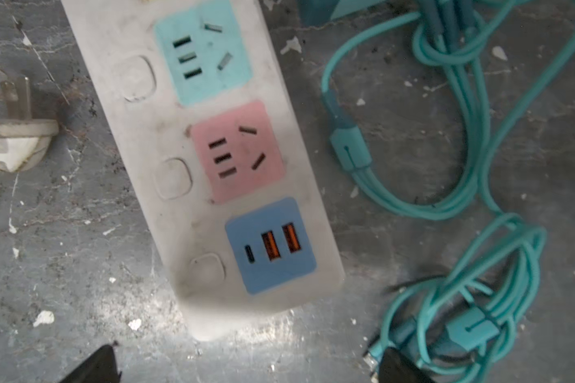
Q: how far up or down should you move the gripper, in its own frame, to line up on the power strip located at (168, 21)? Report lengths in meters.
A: up 0.100 m
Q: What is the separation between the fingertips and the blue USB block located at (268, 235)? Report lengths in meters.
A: ~0.048 m
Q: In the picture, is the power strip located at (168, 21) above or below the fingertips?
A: above
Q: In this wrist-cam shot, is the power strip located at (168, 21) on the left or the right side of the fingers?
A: left
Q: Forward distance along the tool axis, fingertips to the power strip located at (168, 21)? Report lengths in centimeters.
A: ~7.4 cm
